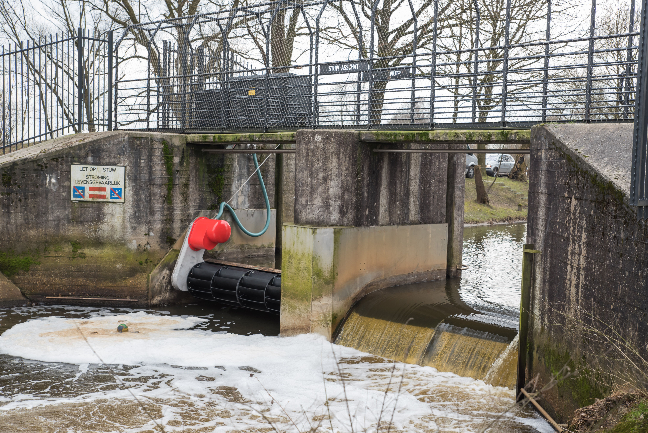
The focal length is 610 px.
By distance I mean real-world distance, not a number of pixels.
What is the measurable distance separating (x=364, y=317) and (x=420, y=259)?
8.68 ft

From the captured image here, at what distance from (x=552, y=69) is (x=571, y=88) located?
9.18 feet

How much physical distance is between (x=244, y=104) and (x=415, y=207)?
3.98 meters

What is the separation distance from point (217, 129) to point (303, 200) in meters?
3.68

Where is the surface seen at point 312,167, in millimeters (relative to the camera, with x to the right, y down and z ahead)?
(-184, -787, 9883)

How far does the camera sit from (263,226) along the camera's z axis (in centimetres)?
1449

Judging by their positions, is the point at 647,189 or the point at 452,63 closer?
the point at 647,189

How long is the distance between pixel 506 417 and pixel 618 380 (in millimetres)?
2034

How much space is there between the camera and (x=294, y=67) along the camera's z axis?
424 inches

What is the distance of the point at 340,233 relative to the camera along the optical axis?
9.84m

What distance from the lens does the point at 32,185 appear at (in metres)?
11.5

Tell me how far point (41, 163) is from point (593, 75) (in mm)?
9555

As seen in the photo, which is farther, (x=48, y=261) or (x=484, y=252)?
(x=484, y=252)

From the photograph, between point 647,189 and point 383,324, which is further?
point 383,324

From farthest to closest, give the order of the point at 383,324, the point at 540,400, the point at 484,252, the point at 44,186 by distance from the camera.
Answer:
the point at 484,252
the point at 44,186
the point at 383,324
the point at 540,400

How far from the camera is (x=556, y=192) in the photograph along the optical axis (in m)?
6.46

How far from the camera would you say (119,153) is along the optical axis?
38.9ft

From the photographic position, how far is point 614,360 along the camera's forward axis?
473 centimetres

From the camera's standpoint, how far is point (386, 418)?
260 inches

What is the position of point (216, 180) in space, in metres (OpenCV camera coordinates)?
(-2.32, -0.77, 13.23)

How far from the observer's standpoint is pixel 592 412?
4.55m

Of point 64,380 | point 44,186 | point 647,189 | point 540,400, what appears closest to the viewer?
point 647,189

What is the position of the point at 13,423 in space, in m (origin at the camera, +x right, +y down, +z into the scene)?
(-3.22, 2.15, 6.36)
